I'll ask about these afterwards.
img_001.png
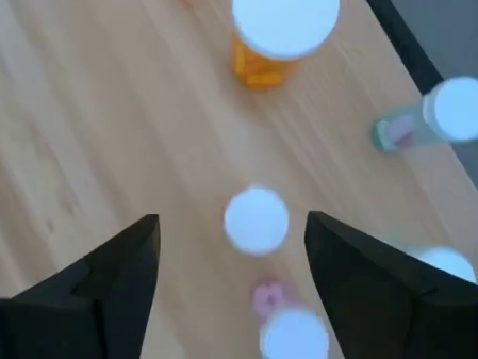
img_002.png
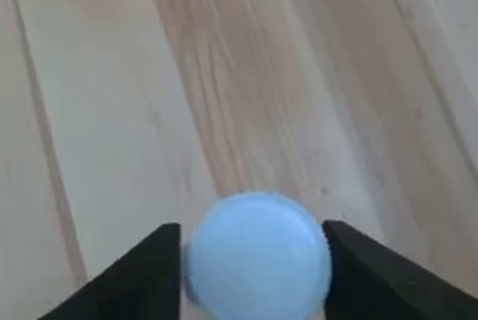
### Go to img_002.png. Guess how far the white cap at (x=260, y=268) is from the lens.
93 millimeters

